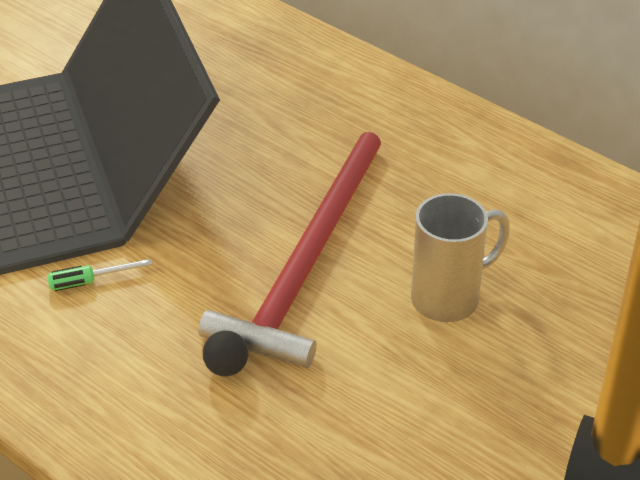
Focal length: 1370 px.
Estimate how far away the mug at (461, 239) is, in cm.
133.7
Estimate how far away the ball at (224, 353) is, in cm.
124.8
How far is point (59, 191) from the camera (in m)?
1.452
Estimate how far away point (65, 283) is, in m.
1.352
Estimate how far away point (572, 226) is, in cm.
143.0
